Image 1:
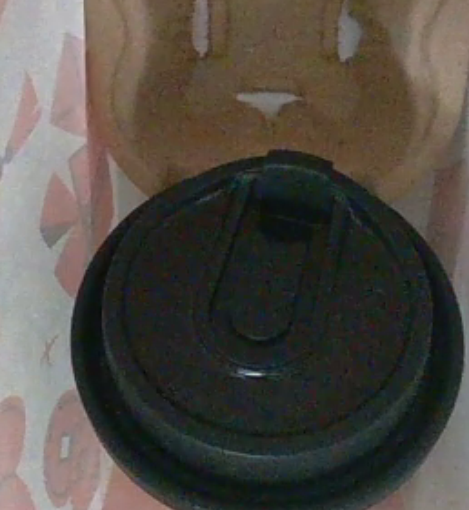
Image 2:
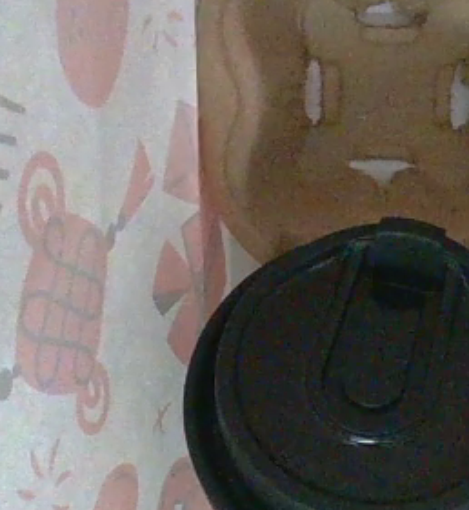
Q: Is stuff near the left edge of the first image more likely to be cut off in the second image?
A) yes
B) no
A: B
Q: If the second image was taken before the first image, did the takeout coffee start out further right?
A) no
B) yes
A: B
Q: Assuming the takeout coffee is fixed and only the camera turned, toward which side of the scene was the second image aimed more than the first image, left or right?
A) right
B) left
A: B
